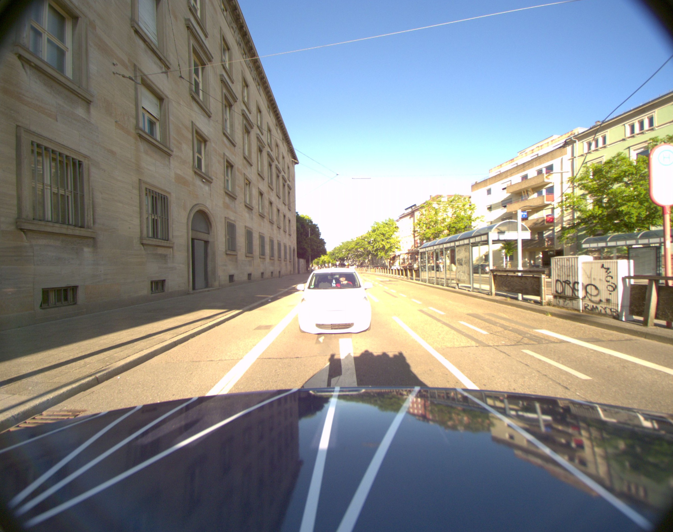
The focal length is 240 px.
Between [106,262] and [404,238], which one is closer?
[106,262]

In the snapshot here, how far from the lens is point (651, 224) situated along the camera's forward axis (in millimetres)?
19413

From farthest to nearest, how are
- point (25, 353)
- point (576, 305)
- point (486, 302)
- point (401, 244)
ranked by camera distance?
1. point (401, 244)
2. point (486, 302)
3. point (576, 305)
4. point (25, 353)

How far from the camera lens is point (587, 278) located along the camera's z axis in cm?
586

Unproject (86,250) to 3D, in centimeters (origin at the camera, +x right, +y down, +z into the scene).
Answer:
(-743, -53, 698)

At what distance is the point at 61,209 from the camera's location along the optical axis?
248 inches

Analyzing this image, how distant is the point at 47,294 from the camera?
6187 mm

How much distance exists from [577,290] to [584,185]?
23556 mm

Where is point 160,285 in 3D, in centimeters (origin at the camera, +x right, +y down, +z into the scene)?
(-750, 72, 997)

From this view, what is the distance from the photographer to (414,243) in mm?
62695

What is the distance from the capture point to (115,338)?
5.37 meters

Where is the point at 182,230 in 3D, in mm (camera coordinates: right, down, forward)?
(-7425, -1815, 11308)

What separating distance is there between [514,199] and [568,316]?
37289 mm

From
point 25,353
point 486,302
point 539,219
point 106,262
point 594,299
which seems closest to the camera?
point 25,353

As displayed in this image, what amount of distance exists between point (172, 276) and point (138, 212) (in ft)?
9.81

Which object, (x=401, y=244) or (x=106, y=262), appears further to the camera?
(x=401, y=244)

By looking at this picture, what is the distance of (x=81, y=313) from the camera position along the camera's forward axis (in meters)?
6.78

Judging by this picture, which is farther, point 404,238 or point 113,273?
point 404,238

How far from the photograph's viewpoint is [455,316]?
7223mm

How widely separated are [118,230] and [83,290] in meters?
2.20

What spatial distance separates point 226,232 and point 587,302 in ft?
55.8

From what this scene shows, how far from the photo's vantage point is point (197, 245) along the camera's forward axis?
12.8 meters

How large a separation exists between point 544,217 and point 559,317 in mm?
32142
